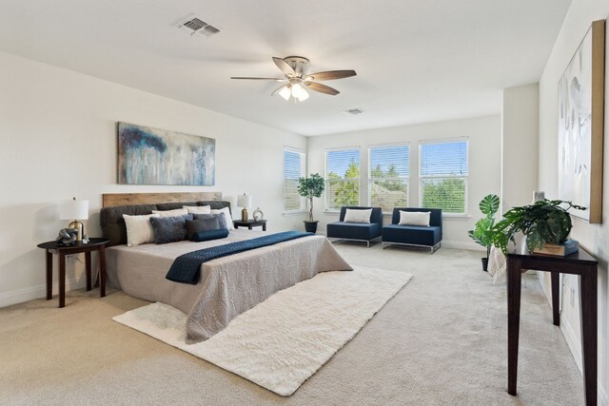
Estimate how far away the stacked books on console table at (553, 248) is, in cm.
177.7
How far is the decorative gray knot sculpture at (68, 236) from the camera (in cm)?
333.8
